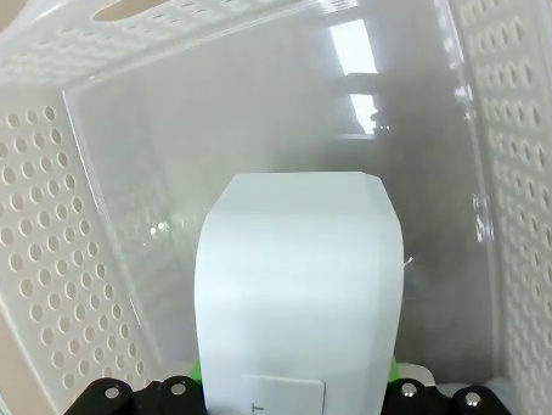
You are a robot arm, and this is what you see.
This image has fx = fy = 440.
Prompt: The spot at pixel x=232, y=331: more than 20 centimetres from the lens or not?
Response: No.

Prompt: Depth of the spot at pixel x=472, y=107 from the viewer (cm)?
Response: Roughly 16.4 centimetres.

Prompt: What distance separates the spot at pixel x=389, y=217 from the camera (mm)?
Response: Roughly 99 millimetres.

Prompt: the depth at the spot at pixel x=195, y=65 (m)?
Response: Roughly 0.187 metres.

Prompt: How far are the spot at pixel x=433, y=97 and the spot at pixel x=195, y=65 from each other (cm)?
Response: Roughly 10.4 centimetres.

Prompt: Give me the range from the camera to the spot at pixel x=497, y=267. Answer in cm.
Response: Roughly 18.0 centimetres.

